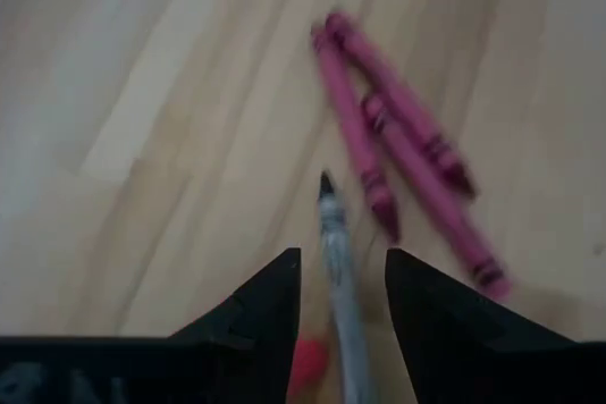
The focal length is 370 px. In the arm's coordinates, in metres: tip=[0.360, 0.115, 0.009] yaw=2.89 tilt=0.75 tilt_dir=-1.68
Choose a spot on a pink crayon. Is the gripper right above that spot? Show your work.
Pink crayon: at (438, 200)
Going straight down, the gripper lands at: (349, 273)
Offset right in the picture ≈ 0.030 m
Offset up in the picture ≈ 0.021 m
Picture right, in the arm's axes = (cos(yaw), sin(yaw)) = (cos(2.89), sin(2.89)) = (-0.969, 0.249)
Picture up, in the arm's axes = (-sin(yaw), cos(yaw)) = (-0.249, -0.969)
Move = offset right * picture right + offset up * picture up = 0.030 * (-0.969, 0.249) + 0.021 * (-0.249, -0.969) = (-0.034, -0.013) m
New position = tip + move = (0.360, 0.115) + (-0.034, -0.013) = (0.326, 0.102) m
Distance to move = sqrt((-0.034)^2 + (-0.013)^2) = 0.036 m
Lined up (within 0.02 m)? 0.036 >= 0.02, so no
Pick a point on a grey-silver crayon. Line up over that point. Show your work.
Grey-silver crayon: at (335, 232)
Going straight down, the gripper lands at: (349, 273)
Offset right in the picture ≈ -0.004 m
Offset up in the picture ≈ 0.013 m
Picture right, in the arm's axes = (cos(yaw), sin(yaw)) = (cos(2.89), sin(2.89)) = (-0.969, 0.249)
Picture up, in the arm's axes = (-sin(yaw), cos(yaw)) = (-0.249, -0.969)
Move = offset right * picture right + offset up * picture up = -0.004 * (-0.969, 0.249) + 0.013 * (-0.249, -0.969) = (0.001, -0.014) m
New position = tip + move = (0.360, 0.115) + (0.001, -0.014) = (0.361, 0.101) m
Distance to move = sqrt(0.001^2 + (-0.014)^2) = 0.014 m
Already lined up (within 0.02 m)? 0.014 < 0.02, so yes
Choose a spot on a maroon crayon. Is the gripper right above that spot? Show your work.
Maroon crayon: at (337, 81)
Going straight down, the gripper lands at: (349, 273)
Offset right in the picture ≈ -0.001 m
Offset up in the picture ≈ 0.068 m
Picture right, in the arm's axes = (cos(yaw), sin(yaw)) = (cos(2.89), sin(2.89)) = (-0.969, 0.249)
Picture up, in the arm's axes = (-sin(yaw), cos(yaw)) = (-0.249, -0.969)
Move = offset right * picture right + offset up * picture up = -0.001 * (-0.969, 0.249) + 0.068 * (-0.249, -0.969) = (-0.016, -0.066) m
New position = tip + move = (0.360, 0.115) + (-0.016, -0.066) = (0.344, 0.049) m
Distance to move = sqrt((-0.016)^2 + (-0.066)^2) = 0.068 m
Lined up (within 0.02 m)? 0.068 >= 0.02, so no
